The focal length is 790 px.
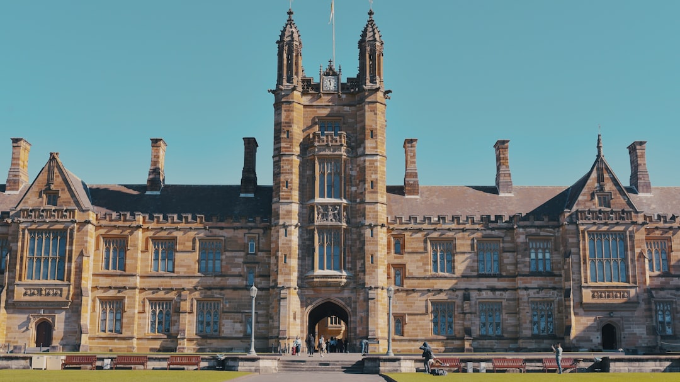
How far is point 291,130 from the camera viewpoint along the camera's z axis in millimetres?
50906

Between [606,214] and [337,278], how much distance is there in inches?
692

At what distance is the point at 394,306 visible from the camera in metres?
50.9

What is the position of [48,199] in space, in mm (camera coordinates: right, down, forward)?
(-18545, 561, 50219)

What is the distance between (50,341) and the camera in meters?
49.3

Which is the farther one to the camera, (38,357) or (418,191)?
(418,191)

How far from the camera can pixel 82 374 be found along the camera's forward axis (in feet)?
104

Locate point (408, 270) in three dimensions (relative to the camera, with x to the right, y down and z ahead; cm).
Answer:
(448, 515, 5119)

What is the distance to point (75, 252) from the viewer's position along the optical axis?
162 feet

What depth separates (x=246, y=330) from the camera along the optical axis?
165 ft

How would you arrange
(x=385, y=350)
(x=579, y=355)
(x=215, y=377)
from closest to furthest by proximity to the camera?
(x=215, y=377) < (x=579, y=355) < (x=385, y=350)

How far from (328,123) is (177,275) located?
550 inches

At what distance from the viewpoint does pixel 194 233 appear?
51156 mm

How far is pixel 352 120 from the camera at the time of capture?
170 ft

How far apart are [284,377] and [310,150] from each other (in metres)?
20.2

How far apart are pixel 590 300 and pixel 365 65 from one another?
20.7 m

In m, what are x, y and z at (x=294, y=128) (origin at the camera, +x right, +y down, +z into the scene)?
(-2.95, -4.03, 51.00)

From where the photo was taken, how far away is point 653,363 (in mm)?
35781

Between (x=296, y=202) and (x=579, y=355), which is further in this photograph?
(x=296, y=202)

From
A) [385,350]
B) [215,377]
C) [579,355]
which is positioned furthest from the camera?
[385,350]

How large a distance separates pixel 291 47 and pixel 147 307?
63.2 feet

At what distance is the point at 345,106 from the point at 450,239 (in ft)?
36.6

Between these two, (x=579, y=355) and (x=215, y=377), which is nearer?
(x=215, y=377)
